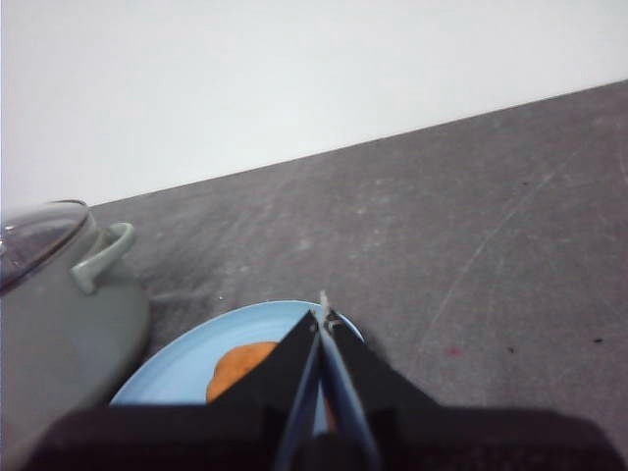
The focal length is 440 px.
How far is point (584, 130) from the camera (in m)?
0.55
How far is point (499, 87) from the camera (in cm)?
68.7
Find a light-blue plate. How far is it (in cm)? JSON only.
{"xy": [175, 377], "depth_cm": 36.0}
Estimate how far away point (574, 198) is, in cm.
42.6
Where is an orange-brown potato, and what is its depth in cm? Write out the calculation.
Position in the image: (240, 358)
Edge pixels: (207, 386), (263, 342)
Span in the image = √((263 − 207)² + (386 − 342)²) = 71 px
True span ≈ 4.3 cm
Distance = focal length × true span / span in the image = 440 × 4.3 / 71 = 26.6 cm
